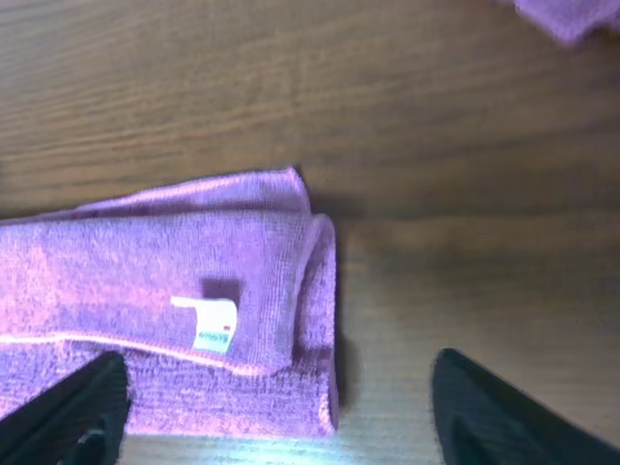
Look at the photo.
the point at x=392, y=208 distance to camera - 7 in
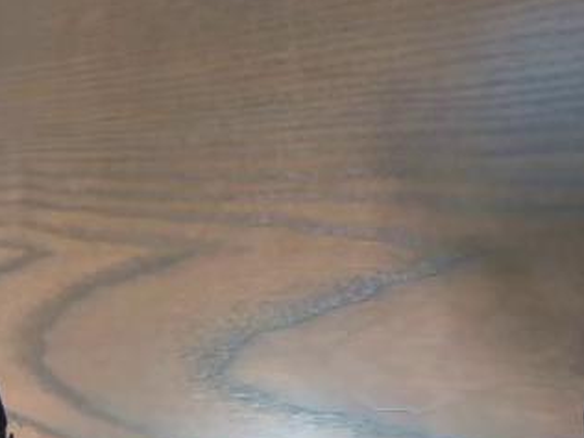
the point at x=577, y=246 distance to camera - 8 in
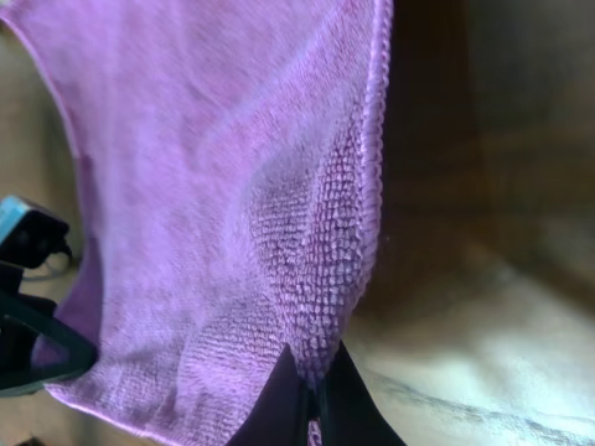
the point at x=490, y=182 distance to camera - 5 in
